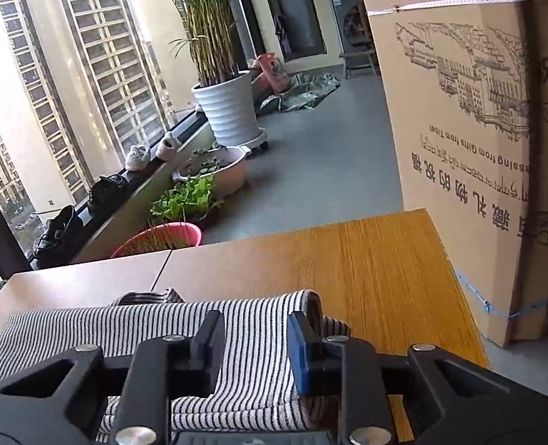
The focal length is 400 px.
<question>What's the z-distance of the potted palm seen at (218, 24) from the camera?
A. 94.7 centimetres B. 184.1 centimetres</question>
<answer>B</answer>
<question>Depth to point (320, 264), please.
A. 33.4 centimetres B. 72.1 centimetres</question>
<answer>A</answer>
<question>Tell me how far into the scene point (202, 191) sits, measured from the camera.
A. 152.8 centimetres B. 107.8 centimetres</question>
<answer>A</answer>
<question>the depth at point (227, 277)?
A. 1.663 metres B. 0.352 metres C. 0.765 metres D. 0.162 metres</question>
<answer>B</answer>
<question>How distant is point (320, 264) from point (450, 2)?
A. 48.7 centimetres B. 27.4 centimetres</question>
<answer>A</answer>
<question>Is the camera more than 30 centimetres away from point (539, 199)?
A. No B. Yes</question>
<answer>B</answer>
